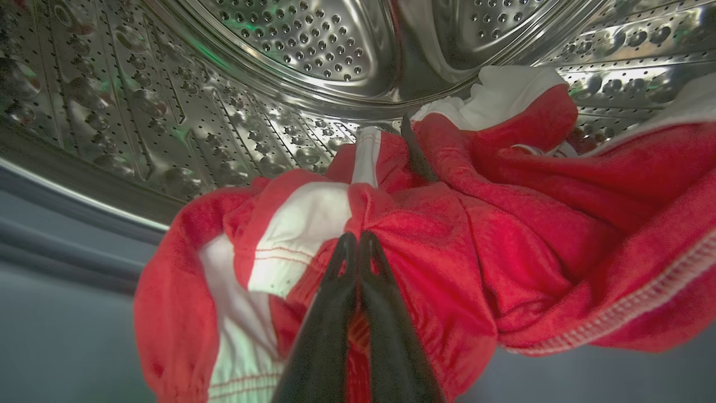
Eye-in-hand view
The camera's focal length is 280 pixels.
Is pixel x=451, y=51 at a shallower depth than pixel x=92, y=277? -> no
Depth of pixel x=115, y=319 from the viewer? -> approximately 0.112 meters
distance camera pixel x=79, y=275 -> approximately 0.111 meters
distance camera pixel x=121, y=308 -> approximately 0.117 meters
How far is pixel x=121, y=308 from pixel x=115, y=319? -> approximately 0.005 meters
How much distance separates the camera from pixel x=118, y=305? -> approximately 0.116 meters
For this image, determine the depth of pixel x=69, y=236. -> approximately 0.115 meters
